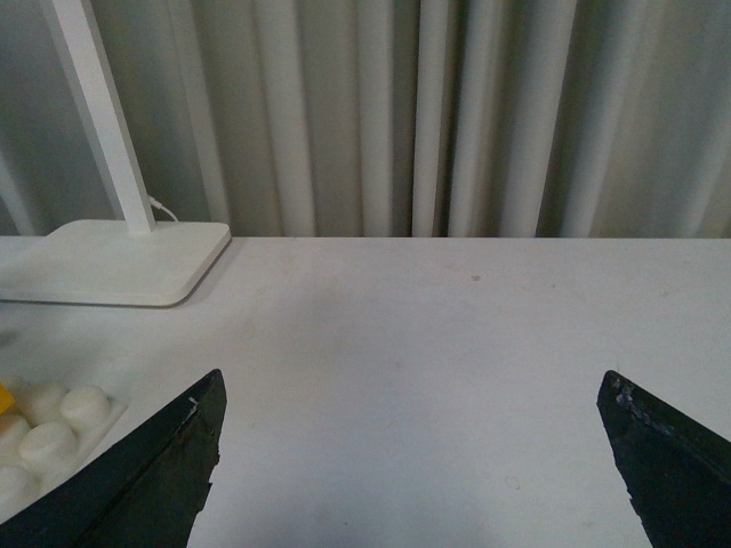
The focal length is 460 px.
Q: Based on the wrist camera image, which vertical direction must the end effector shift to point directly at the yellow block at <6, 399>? down
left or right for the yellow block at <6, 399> left
